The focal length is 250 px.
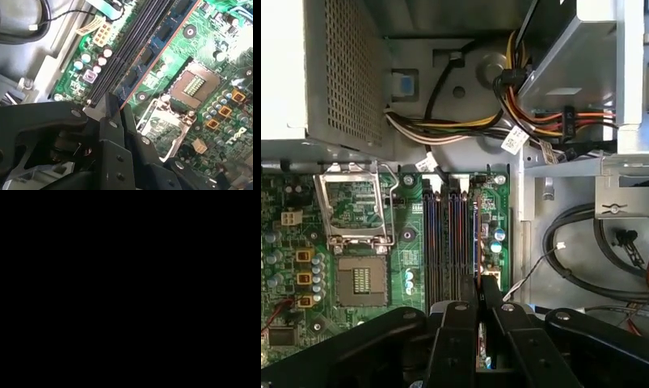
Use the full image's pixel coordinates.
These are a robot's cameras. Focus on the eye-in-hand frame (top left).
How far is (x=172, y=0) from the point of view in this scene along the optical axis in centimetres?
21.3

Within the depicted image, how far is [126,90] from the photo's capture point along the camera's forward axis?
15.9 centimetres

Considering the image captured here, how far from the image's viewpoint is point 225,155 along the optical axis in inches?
11.73

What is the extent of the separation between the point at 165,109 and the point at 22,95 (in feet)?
0.479

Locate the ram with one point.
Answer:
(176, 22)

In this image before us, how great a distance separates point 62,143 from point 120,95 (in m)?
0.064

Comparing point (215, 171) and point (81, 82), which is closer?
point (81, 82)

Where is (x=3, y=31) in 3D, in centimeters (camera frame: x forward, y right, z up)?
(22.9, -11.5, 6.0)

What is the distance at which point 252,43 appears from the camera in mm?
240

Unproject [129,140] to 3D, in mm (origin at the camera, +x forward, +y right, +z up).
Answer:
(122, 1, -23)

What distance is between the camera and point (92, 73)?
0.233m

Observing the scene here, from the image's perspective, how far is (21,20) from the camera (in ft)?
0.747

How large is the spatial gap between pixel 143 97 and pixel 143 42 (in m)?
0.057

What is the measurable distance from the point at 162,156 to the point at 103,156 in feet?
0.671

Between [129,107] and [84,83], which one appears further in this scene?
[84,83]

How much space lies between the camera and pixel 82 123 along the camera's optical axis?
0.107 metres

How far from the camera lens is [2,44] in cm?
23.3

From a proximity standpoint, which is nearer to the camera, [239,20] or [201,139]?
[239,20]
